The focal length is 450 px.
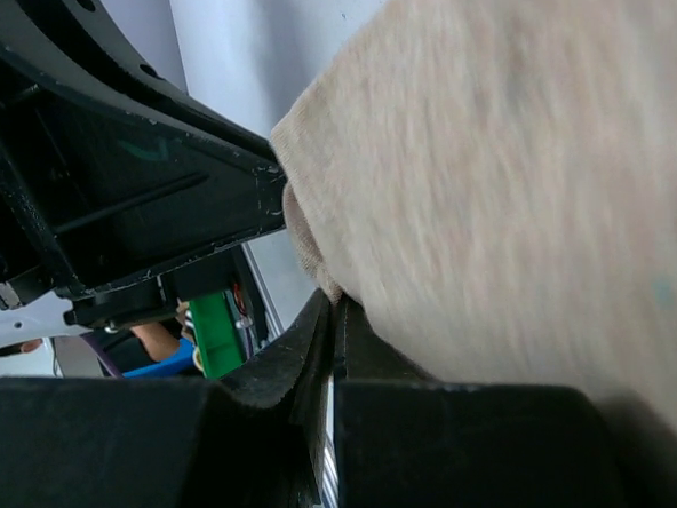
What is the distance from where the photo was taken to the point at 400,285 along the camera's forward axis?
0.326 feet

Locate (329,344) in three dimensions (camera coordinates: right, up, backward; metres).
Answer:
(-0.002, -0.019, -0.096)

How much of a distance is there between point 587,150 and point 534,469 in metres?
0.040

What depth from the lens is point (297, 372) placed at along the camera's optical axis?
3.21 inches

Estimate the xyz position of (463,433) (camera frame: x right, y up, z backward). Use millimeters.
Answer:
(9, -13, -31)

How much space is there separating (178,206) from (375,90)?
0.082 meters

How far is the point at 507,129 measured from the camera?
6.5 centimetres

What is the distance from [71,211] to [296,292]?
13.0cm

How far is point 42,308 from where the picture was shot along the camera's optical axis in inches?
15.28

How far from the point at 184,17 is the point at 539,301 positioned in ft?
1.443

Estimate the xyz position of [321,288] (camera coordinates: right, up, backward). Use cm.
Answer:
(-0.5, -1.1, -13.9)

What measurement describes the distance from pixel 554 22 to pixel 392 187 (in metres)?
0.046

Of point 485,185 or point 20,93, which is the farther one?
point 20,93

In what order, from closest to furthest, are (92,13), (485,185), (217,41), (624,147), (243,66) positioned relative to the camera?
(624,147), (485,185), (92,13), (243,66), (217,41)

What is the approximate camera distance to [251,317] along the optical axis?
42.0 centimetres

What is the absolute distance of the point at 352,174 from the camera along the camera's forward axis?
0.346ft

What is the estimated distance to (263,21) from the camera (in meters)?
0.167

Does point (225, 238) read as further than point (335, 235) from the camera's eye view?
Yes

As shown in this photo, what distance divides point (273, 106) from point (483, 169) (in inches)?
5.29

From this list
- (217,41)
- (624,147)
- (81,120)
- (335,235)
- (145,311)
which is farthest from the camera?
(145,311)

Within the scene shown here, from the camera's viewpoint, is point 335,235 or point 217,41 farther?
point 217,41

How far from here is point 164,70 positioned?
23.82 inches

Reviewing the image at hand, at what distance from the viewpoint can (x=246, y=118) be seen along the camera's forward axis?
0.821 ft
